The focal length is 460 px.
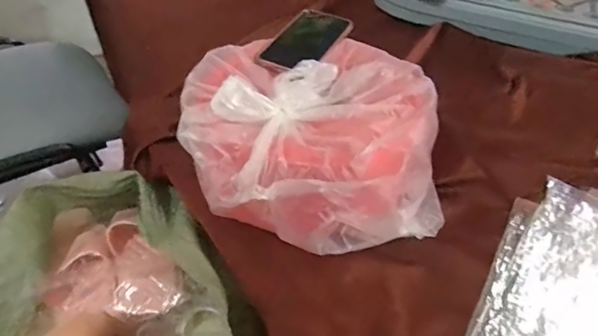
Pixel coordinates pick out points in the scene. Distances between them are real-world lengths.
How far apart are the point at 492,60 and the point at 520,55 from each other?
5.8 cm

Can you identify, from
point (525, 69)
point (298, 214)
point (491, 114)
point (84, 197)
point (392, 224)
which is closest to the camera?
point (298, 214)

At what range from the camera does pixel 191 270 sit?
49.6 centimetres

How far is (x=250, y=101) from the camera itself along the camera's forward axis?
46.7cm

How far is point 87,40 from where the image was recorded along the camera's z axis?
5.675 feet

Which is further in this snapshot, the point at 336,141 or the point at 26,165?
the point at 26,165

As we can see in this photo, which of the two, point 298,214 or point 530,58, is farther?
point 530,58

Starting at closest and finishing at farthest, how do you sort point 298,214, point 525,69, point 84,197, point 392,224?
1. point 298,214
2. point 392,224
3. point 84,197
4. point 525,69

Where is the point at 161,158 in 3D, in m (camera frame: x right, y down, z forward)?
(-0.191, -0.013, 0.640)

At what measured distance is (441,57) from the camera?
2.672ft

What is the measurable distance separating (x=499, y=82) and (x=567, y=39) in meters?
0.160

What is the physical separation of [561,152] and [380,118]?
1.015 ft

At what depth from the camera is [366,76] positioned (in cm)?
53.2

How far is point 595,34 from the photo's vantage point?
2.613ft

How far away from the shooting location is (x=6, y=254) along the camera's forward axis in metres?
0.572

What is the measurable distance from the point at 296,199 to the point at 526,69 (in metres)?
0.585

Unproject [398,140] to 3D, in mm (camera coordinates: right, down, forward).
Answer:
(101, -27, 466)

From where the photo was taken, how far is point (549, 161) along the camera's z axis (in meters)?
0.623

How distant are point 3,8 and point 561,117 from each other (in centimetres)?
177.2

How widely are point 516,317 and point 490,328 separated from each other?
0.031 meters

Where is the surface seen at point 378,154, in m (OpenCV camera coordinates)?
(0.078, -0.014, 0.456)

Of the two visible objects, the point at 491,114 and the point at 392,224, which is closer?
the point at 392,224

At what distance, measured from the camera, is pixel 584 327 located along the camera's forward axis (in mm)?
444
